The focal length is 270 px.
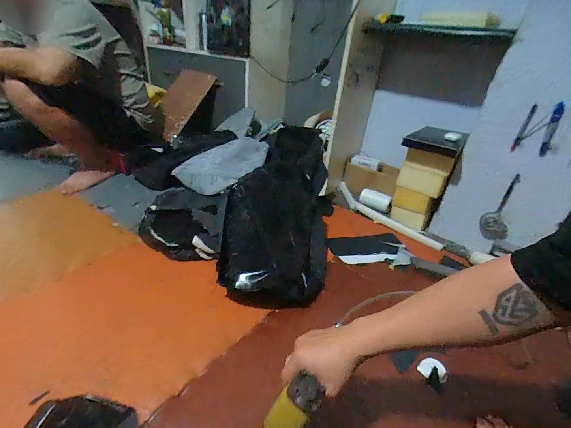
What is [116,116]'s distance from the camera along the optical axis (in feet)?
3.69

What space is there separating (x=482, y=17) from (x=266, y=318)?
107.8 cm

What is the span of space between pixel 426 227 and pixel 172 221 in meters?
0.89

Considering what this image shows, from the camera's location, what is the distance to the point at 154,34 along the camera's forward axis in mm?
1601

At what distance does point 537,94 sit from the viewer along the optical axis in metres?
0.79

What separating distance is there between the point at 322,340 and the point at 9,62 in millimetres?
1283

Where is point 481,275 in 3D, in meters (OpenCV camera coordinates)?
(0.237, 0.074, 0.330)

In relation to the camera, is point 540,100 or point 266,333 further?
point 540,100

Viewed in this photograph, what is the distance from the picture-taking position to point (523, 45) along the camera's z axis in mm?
770

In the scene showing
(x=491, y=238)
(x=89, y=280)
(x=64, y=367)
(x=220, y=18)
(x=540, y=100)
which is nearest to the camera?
(x=64, y=367)

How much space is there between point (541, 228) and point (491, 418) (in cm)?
65.9

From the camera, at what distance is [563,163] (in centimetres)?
81.3

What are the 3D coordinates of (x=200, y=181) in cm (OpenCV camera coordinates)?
(-32.8, -12.4, 105.1)

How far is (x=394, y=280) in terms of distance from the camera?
80.5 centimetres

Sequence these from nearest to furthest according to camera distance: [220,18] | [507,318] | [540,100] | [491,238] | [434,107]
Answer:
[507,318] < [540,100] < [491,238] < [220,18] < [434,107]

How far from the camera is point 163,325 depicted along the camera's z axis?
2.007 ft

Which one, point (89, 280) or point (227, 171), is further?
point (227, 171)

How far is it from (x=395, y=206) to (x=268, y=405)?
0.83 metres

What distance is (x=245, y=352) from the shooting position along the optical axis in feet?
1.88

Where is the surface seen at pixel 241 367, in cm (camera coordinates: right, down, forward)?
(-8.9, 30.7, 54.6)

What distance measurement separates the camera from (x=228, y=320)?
2.095 ft

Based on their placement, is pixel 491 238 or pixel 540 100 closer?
pixel 540 100

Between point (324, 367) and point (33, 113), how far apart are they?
1133 mm
